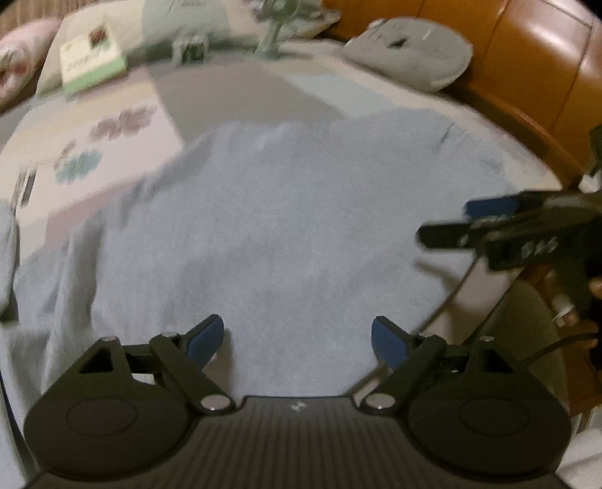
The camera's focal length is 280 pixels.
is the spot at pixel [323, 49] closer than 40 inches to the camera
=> yep
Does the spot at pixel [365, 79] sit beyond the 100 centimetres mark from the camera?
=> nope
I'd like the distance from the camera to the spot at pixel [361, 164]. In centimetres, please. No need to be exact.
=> Estimated at 28 centimetres.
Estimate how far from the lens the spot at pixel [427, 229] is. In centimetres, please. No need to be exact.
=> About 17 centimetres.
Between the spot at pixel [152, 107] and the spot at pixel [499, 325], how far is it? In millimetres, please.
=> Close to 531 millimetres.
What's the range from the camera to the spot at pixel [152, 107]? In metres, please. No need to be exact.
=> 0.35 metres.
